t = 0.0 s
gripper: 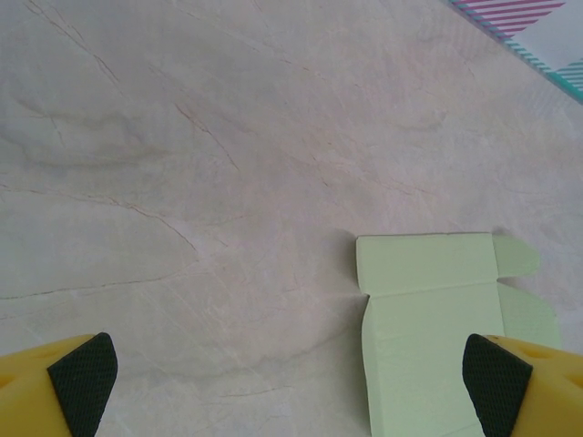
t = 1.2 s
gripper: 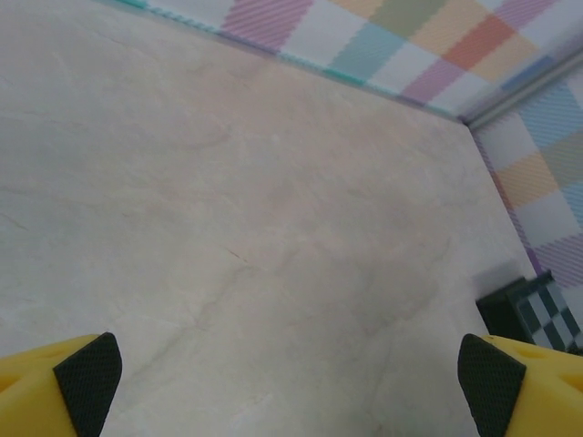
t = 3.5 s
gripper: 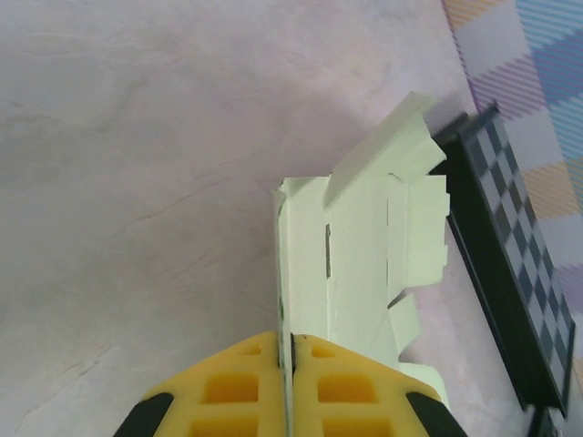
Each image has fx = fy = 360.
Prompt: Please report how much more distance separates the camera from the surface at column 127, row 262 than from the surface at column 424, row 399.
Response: Roughly 9.9 cm.

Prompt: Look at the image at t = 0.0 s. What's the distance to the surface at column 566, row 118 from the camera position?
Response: The depth is 41.1 cm.

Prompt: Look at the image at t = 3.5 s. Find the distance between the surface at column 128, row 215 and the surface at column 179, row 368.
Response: Somewhere around 7.5 cm.

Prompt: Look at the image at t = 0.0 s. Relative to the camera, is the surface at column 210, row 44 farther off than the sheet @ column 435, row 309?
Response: no

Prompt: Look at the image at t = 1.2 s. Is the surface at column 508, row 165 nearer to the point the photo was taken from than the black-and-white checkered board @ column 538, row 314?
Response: no

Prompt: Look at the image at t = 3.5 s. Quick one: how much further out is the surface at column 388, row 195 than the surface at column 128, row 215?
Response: The surface at column 388, row 195 sits 9.0 cm further back.

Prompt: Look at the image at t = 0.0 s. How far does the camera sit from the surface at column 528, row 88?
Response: 38.4 cm.

